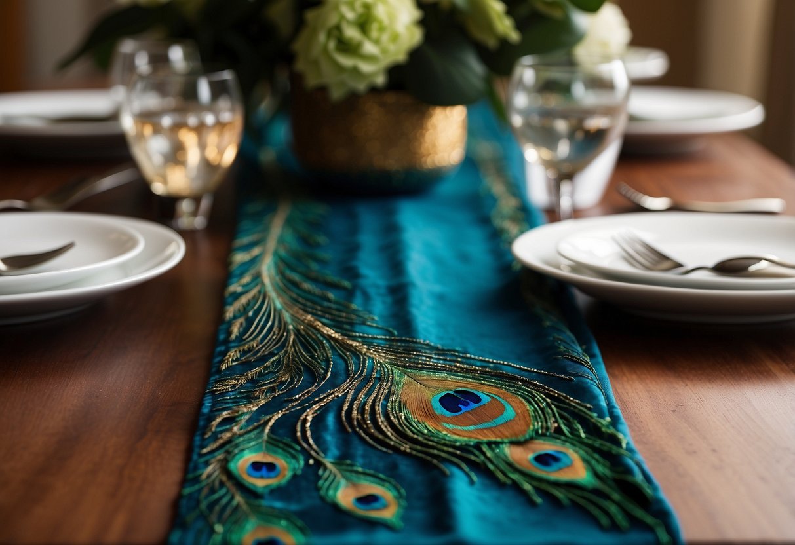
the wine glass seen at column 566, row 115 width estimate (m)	0.1
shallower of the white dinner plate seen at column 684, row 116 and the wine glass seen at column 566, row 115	wine glass
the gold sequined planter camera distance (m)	1.2
